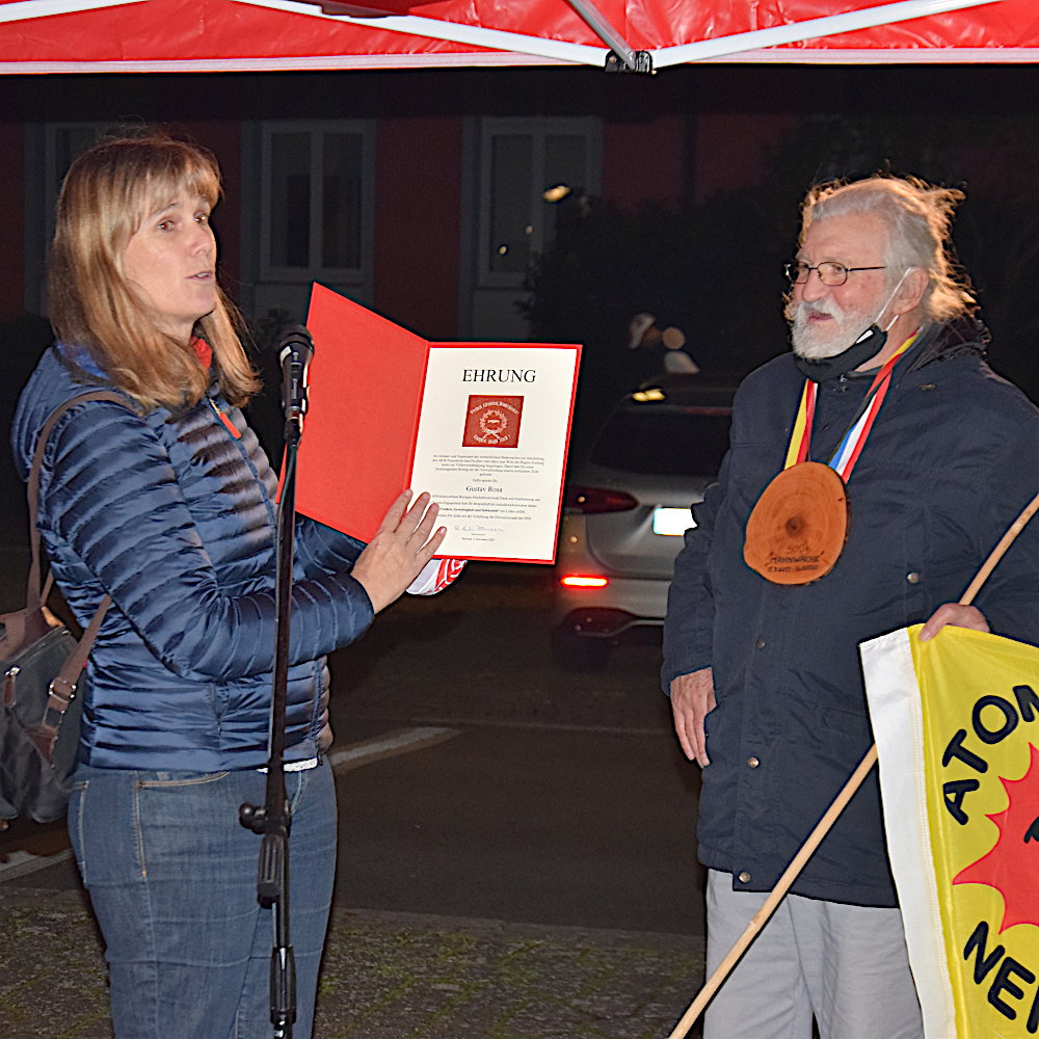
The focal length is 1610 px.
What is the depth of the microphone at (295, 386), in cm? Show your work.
Opposite edges: (297, 327), (287, 428)
Real span across the line of sight ≈ 17.0 cm
Span in the image = √((297 − 287)² + (428 − 327)²) = 101 px
Distance from the camera = focal length × real span ÷ span in the image = 1610 × 17.0 ÷ 101 = 271.0 cm
